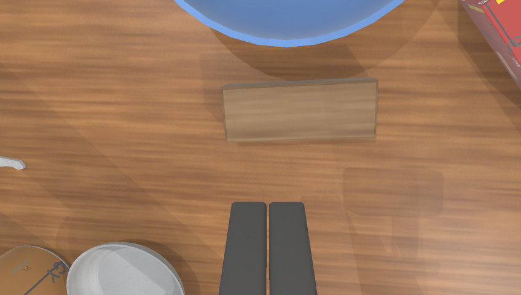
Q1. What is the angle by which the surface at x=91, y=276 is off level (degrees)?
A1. around 40°

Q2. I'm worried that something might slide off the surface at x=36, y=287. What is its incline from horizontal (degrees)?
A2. around 90°

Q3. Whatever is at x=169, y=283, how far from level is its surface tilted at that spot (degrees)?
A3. around 0°

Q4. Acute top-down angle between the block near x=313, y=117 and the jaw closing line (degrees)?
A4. around 3°

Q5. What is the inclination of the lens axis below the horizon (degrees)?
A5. around 73°

